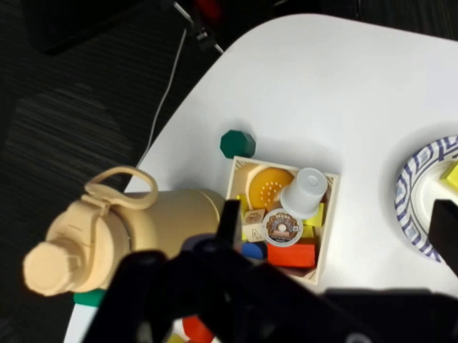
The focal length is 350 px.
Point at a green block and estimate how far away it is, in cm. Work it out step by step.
Location: (237, 144)
Endpoints: (220, 144), (255, 144)
Size in pixels = 255 − 220 = 35 px
Physical size ≈ 4.8 cm
Depth = focal length × physical size / size in pixels = 350 × 4.8 / 35 = 48.0 cm
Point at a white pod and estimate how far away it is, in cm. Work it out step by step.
Location: (305, 191)
Endpoints: (289, 214), (320, 172)
Size in pixels = √((320 − 289)² + (214 − 172)²) = 52 px
Physical size ≈ 6.1 cm
Depth = focal length × physical size / size in pixels = 350 × 6.1 / 52 = 41.1 cm
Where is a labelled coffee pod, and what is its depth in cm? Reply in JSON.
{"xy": [282, 228], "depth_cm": 42.4}
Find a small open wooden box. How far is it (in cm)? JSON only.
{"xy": [327, 228], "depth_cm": 43.0}
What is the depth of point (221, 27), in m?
0.511
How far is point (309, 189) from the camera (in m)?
0.393
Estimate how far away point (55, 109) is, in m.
1.477
